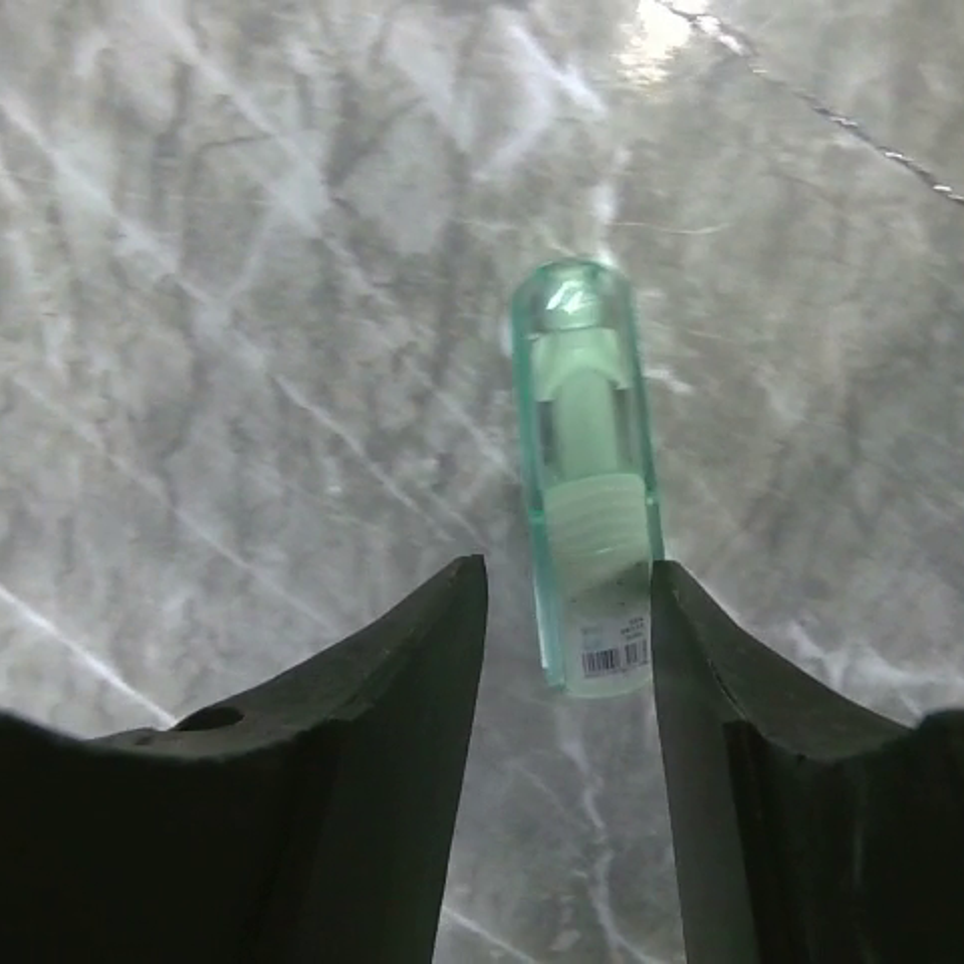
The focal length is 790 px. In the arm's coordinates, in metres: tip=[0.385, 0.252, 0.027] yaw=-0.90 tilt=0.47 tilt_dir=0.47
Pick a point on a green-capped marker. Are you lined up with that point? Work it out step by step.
Green-capped marker: at (587, 462)
Going straight down, the gripper lands at: (563, 575)
Offset right in the picture ~ 0.004 m
Offset up in the picture ~ 0.023 m
Picture right, in the arm's axes = (cos(yaw), sin(yaw)) = (cos(-0.90), sin(-0.90)) = (0.622, -0.783)
Picture up, in the arm's axes = (-sin(yaw), cos(yaw)) = (0.783, 0.622)
Move = offset right * picture right + offset up * picture up = 0.004 * (0.622, -0.783) + 0.023 * (0.783, 0.622) = (0.020, 0.011) m
Target = tip + move = (0.385, 0.252) + (0.020, 0.011) = (0.405, 0.263) m
Length of the move = sqrt(0.020**2 + 0.011**2) = 0.023 m
Lined up (within 0.02 m)? 0.023 >= 0.02, so no
